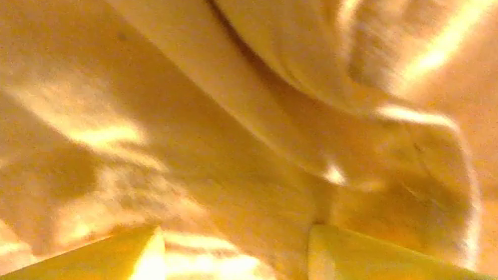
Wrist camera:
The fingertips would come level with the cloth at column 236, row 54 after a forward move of nine millimetres.
